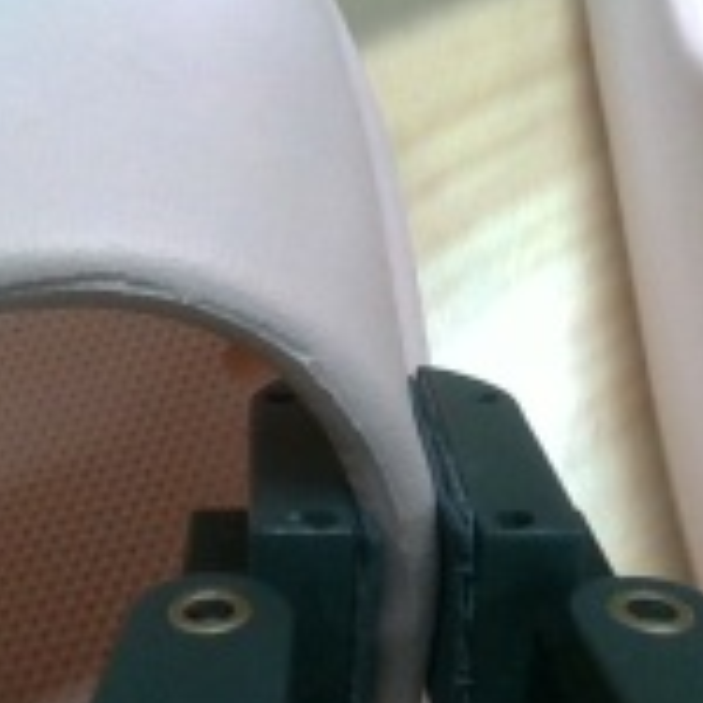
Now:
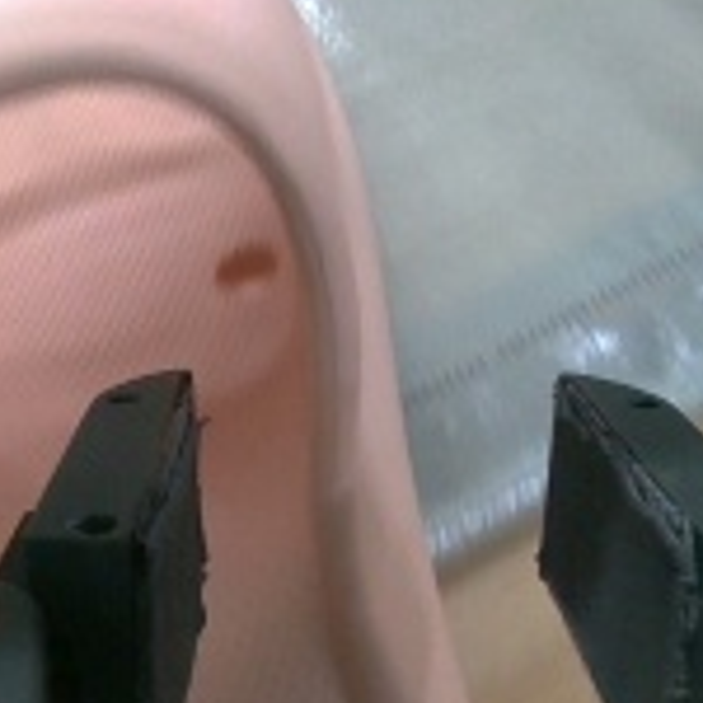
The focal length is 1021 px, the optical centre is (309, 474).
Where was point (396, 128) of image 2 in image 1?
out of view
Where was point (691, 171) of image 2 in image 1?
out of view
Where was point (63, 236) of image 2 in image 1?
out of view
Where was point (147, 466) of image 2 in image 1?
on the gripper
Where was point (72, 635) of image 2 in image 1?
on the gripper
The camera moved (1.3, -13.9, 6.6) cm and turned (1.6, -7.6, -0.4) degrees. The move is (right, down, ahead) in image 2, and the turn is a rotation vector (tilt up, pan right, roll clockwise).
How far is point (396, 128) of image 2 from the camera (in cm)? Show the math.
Same point in image 1: out of view, so can't triangulate
Depth ≈ 20.2 cm
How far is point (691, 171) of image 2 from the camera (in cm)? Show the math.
Same point in image 1: out of view, so can't triangulate
Depth ≈ 19.6 cm
